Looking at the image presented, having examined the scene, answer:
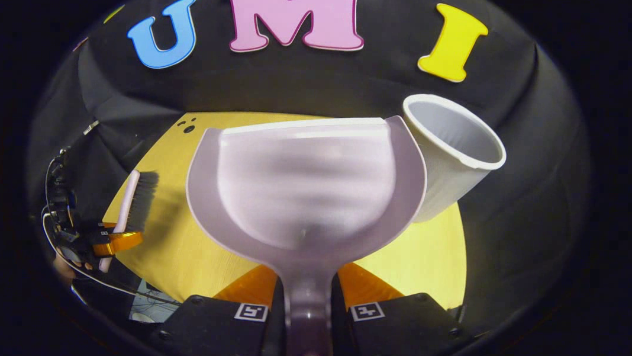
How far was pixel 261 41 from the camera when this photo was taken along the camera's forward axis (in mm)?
350

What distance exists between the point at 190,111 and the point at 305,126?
2.468 feet

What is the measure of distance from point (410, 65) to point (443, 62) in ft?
0.33

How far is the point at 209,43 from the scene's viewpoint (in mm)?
334

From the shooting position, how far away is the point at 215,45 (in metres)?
0.34

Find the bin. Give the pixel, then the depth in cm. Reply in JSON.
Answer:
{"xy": [448, 151], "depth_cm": 20.6}

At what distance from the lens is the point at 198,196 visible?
0.427 ft

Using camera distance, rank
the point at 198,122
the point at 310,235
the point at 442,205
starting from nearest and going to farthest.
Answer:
the point at 310,235 → the point at 442,205 → the point at 198,122

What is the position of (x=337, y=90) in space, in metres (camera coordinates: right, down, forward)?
(0.067, -0.292, 0.506)

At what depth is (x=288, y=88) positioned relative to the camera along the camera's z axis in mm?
516

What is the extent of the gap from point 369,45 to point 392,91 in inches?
6.88

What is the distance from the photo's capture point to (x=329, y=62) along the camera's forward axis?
410 millimetres

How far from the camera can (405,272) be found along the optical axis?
0.33 meters

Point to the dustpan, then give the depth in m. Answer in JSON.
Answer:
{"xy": [306, 187], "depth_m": 0.162}

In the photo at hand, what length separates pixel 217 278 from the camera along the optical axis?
0.986 ft

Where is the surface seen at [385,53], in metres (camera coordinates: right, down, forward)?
(0.180, -0.352, 0.353)

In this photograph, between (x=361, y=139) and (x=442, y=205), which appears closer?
(x=361, y=139)

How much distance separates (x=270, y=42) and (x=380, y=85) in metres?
0.33

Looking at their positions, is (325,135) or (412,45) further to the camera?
(412,45)
